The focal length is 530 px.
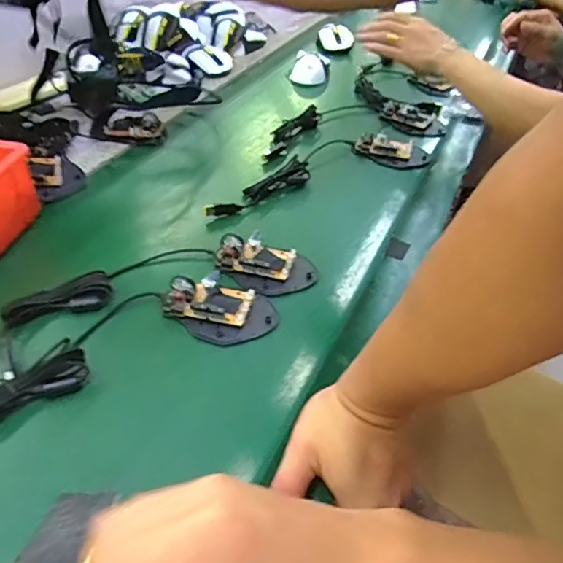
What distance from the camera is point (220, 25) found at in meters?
1.023

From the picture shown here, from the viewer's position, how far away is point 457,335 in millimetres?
268

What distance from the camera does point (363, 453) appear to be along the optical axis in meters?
0.365

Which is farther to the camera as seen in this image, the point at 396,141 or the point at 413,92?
the point at 413,92

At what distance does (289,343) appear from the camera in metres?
0.481

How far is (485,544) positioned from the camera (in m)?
0.252

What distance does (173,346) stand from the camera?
473 mm

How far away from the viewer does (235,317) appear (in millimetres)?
487

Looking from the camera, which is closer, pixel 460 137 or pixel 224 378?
pixel 224 378

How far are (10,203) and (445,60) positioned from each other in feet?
2.012

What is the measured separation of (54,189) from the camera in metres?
0.648

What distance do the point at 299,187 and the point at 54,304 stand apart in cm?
34.5

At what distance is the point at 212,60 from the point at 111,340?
2.185ft

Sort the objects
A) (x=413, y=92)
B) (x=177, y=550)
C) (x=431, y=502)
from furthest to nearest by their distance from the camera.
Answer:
1. (x=413, y=92)
2. (x=431, y=502)
3. (x=177, y=550)

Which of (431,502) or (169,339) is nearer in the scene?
(169,339)

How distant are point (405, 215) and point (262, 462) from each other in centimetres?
34.9

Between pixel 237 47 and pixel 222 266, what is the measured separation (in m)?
0.658

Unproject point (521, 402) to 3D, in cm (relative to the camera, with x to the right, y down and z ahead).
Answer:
(22.7, 11.4, 49.7)

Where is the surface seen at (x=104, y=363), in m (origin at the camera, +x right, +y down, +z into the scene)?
(-0.153, 0.071, 0.457)

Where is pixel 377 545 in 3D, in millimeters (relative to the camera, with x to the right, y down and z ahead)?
(41, 114, 227)

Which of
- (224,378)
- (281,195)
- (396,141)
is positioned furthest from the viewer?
(396,141)

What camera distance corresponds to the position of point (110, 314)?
494 millimetres

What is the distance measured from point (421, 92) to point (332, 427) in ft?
2.478
